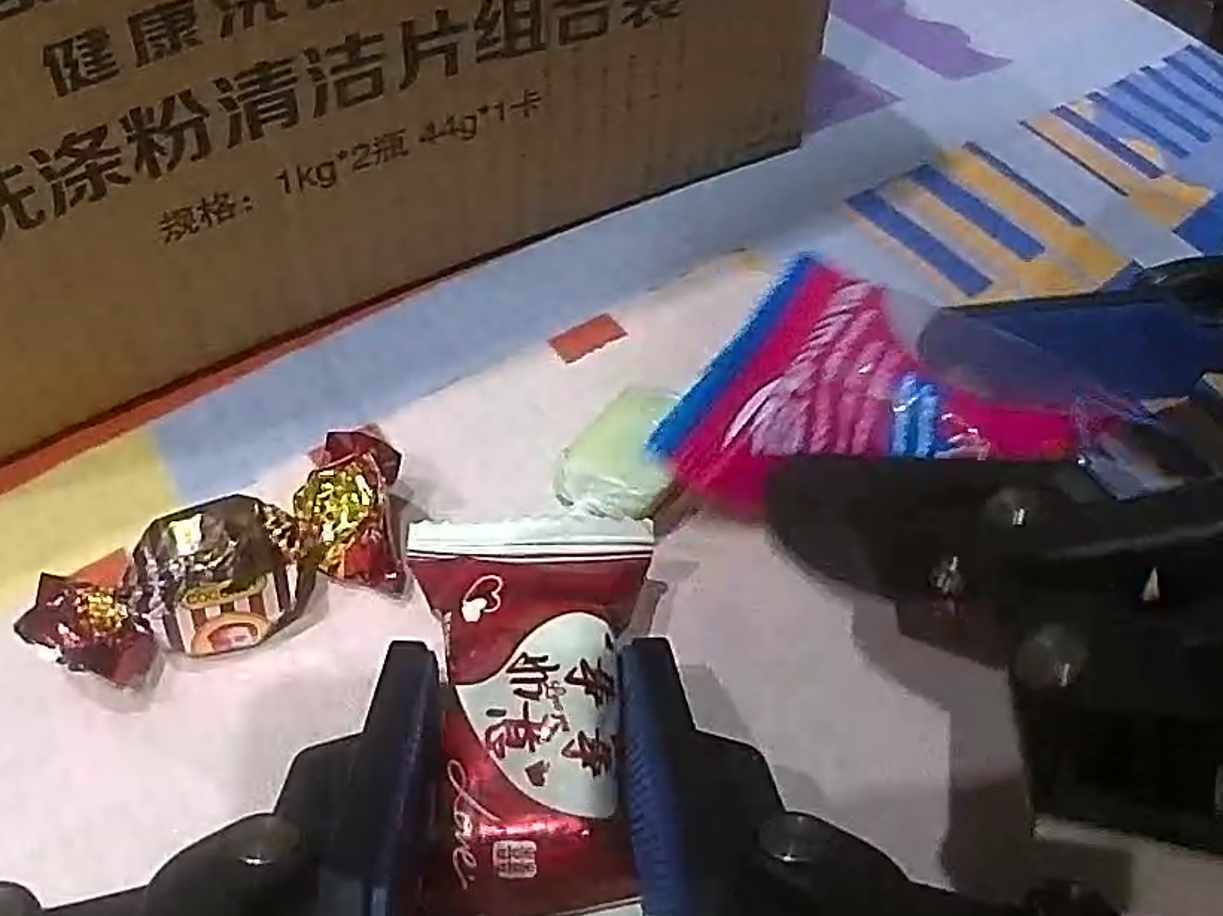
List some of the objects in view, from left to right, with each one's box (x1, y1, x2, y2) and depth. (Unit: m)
- gold wrapped candy: [16, 430, 408, 685]; 0.122 m
- pale green candy: [554, 387, 675, 518]; 0.142 m

